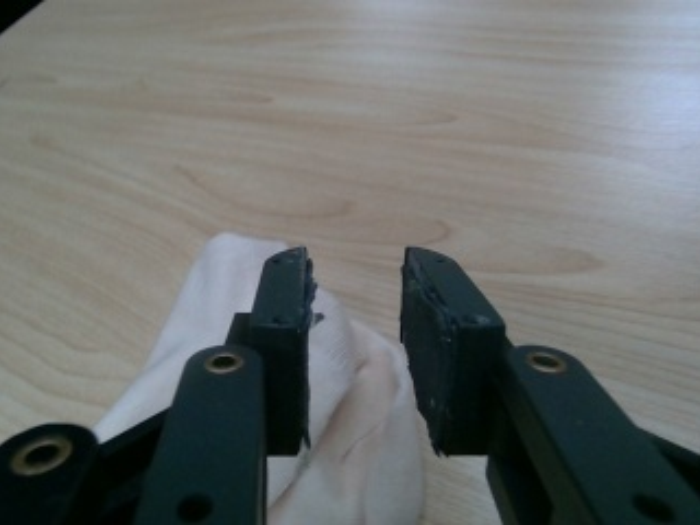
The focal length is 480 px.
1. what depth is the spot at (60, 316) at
I'd say 19.2 cm.
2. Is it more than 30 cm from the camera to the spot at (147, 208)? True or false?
false
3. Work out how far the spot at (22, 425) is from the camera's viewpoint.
The depth is 16.4 cm.
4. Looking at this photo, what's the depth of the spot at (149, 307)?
I'd estimate 18.6 cm.
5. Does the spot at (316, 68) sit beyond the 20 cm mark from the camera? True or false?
true
